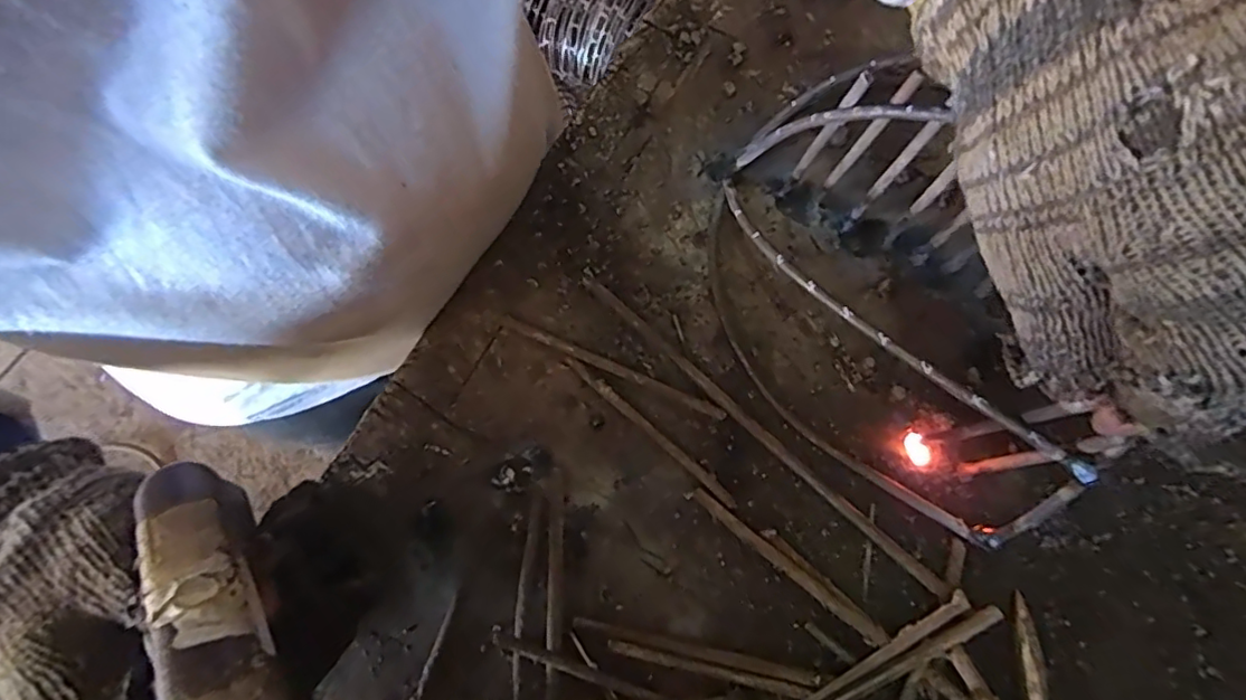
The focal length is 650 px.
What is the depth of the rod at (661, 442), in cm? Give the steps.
Opposite edges: (566, 358), (735, 505)
Real span ~ 10.6 cm
Span in pixels = sqrt((735 - 566)**2 + (505 - 358)**2) = 224 px
Depth = focal length * real span / span in pixels = 650 * 10.6 / 224 = 30.8 cm
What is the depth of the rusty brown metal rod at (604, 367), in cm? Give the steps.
Opposite edges: (502, 321), (726, 417)
Real span ~ 11.8 cm
Span in pixels = sqrt((726 - 502)**2 + (417 - 321)**2) = 244 px
Depth = focal length * real span / span in pixels = 650 * 11.8 / 244 = 31.4 cm
